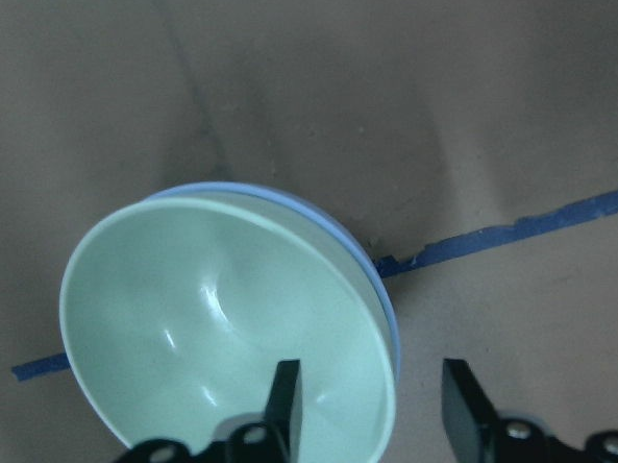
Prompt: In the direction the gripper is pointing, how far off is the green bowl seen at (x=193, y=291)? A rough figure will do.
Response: 8 cm

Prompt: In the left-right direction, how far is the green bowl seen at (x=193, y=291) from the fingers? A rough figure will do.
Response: left by 8 cm

